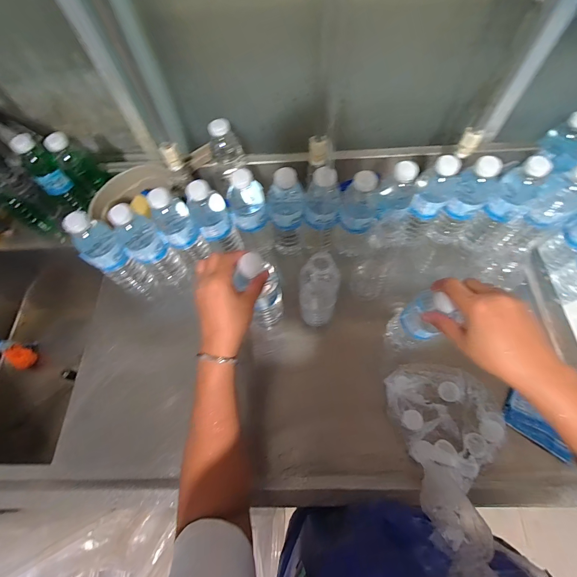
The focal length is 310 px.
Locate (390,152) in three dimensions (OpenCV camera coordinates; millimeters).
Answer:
(207, -276, 624)

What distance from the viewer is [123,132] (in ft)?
2.365

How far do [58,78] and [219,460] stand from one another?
0.761m

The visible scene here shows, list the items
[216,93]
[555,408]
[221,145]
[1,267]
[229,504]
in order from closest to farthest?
[555,408], [229,504], [221,145], [216,93], [1,267]

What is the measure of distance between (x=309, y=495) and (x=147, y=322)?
437mm

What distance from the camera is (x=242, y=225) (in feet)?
1.815

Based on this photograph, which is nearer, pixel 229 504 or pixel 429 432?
pixel 229 504

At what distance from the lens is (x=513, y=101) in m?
0.563

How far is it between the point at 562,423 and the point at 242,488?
0.346 meters

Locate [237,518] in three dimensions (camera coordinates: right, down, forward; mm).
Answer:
(-60, 274, 367)

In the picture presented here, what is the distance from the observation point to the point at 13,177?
56.1 cm

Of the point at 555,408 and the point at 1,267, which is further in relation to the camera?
the point at 1,267

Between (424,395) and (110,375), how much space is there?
571mm

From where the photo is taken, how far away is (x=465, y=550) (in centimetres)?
25.3

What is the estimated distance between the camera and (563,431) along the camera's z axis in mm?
290

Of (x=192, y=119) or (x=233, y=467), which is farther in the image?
(x=192, y=119)

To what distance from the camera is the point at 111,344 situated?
60.6 cm

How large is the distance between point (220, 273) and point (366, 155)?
1.407 feet

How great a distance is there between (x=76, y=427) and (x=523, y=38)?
1.000 meters

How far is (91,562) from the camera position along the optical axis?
0.533m

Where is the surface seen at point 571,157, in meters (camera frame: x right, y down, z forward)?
(0.529, -0.246, 0.575)

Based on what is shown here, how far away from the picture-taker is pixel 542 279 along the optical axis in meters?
0.587

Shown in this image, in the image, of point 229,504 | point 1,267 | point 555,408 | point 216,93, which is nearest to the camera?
point 555,408
